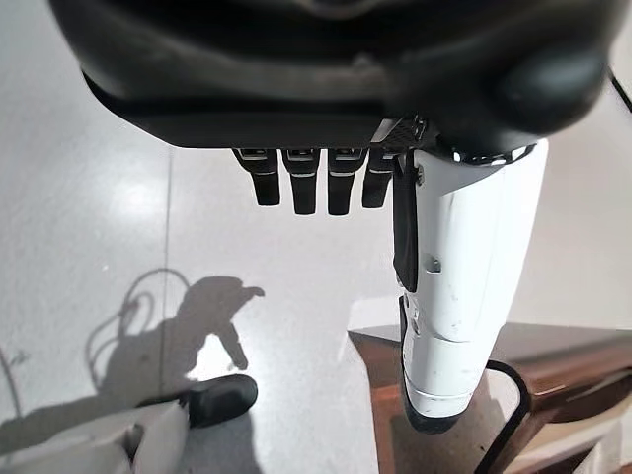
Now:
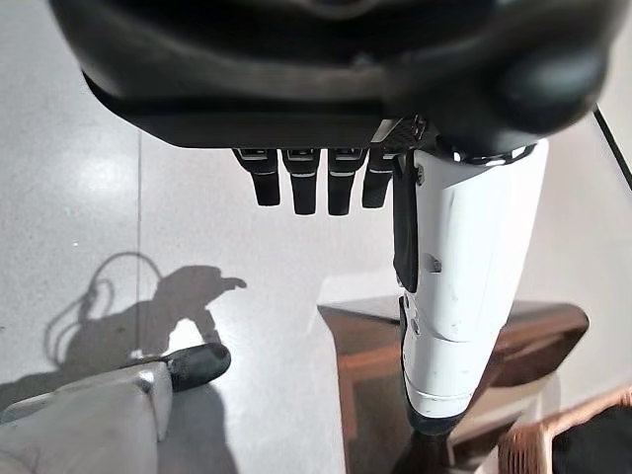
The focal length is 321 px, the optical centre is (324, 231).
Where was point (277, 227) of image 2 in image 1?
[305, 249]
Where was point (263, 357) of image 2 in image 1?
[291, 389]
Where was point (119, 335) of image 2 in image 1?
[144, 362]
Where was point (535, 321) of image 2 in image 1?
[604, 353]
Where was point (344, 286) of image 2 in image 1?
[376, 311]
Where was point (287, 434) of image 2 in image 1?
out of view
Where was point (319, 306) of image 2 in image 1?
[350, 332]
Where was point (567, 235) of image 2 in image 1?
[618, 254]
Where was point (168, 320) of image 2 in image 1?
[194, 347]
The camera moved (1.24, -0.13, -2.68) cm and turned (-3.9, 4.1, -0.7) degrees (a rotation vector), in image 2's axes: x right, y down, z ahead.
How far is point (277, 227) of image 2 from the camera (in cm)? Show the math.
Match in image 1: (305, 249)
Lens distortion: small
Corrected for the turn = (305, 249) rotated by (3.9, -4.1, 0.7) degrees = (282, 227)
Disparity in x = 282 − 277 = 5 px, too small to triangulate
Estimated depth ≈ 62.8 cm
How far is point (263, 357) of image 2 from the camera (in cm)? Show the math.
Match in image 1: (291, 389)
Lens distortion: small
Corrected for the turn = (291, 389) rotated by (3.9, -4.1, 0.7) degrees = (267, 364)
Disparity in y = 364 − 357 = 7 px, too small to triangulate
Estimated depth ≈ 53.9 cm
